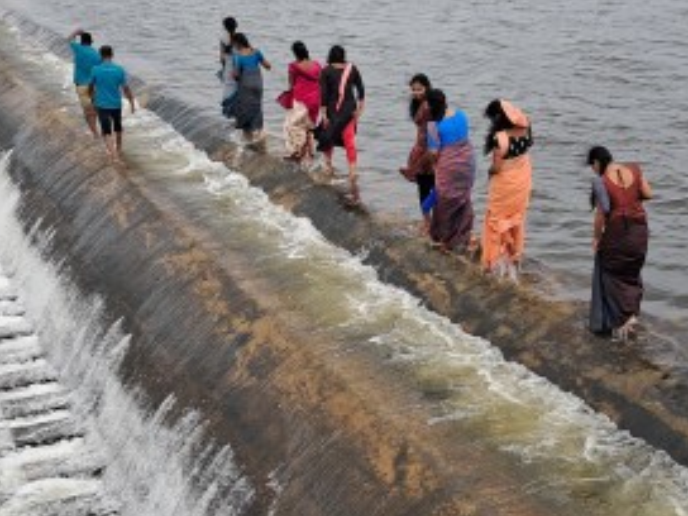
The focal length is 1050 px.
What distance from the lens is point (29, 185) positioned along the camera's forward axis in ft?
51.9

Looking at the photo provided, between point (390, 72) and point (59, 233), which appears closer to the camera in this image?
point (59, 233)

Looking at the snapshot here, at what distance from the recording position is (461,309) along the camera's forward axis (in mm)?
10308

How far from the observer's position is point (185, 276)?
10967mm

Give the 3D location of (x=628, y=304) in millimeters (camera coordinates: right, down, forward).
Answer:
(2507, 412, 9221)

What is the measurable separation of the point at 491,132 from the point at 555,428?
304 centimetres

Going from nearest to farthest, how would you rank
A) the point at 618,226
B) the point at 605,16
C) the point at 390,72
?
the point at 618,226, the point at 390,72, the point at 605,16

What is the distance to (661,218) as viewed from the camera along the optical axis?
50.2 ft

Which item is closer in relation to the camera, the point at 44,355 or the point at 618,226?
the point at 618,226

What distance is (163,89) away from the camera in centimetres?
2414

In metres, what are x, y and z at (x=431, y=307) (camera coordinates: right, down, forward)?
(0.87, 0.49, 10.52)

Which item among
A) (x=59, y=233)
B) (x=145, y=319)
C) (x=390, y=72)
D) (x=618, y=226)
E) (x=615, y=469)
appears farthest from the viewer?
(x=390, y=72)

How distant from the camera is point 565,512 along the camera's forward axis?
22.4 feet

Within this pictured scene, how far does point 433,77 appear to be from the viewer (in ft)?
87.9

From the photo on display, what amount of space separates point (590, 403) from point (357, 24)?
29.6 meters

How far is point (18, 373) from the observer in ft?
37.7

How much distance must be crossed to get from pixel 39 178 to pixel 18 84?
257 inches

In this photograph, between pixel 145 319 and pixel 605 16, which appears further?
pixel 605 16

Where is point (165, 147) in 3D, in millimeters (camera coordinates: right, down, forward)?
(-2837, -1757, 16884)

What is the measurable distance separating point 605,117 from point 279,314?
1365 cm

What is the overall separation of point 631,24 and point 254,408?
27.3 meters

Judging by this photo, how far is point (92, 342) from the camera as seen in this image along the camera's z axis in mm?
11259

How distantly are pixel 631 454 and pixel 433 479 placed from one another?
5.07 ft
